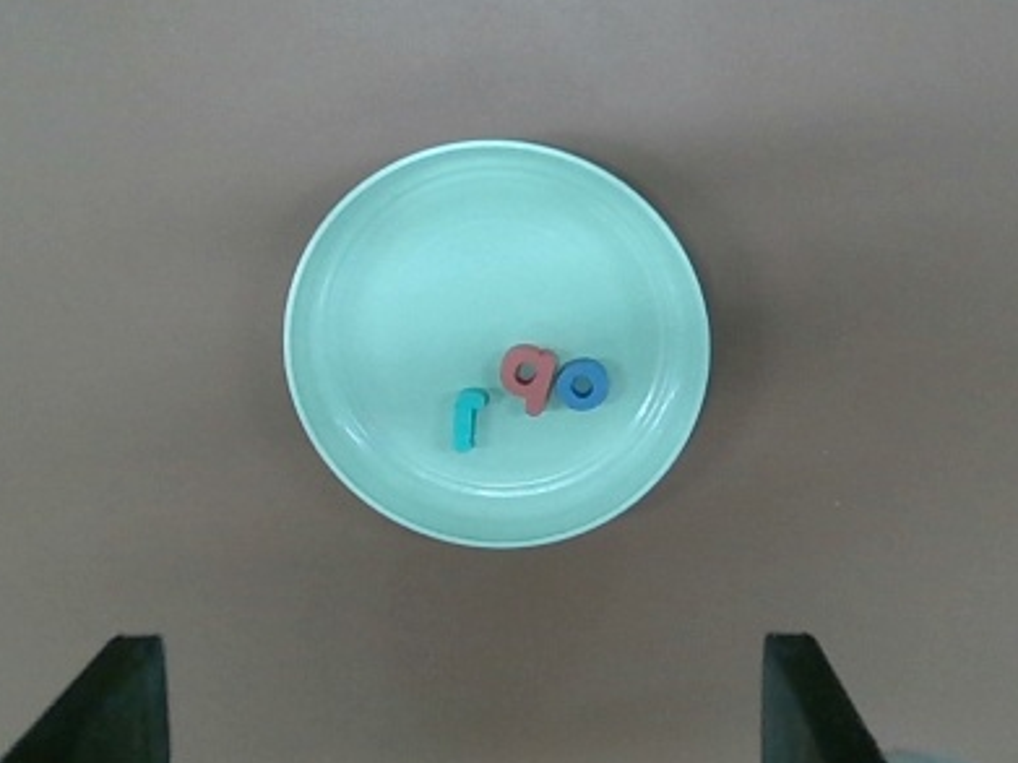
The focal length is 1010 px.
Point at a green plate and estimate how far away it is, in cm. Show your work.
Location: (467, 251)
Edges: (285, 343), (709, 343)
Size in the image = 709 - 285 = 424 px
Actual size: about 19.7 cm
Depth = focal length * actual size / size in the image = 1010 * 19.7 / 424 = 46.9 cm
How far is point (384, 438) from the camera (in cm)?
49.5
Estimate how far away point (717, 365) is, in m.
0.491
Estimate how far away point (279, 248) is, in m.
0.486
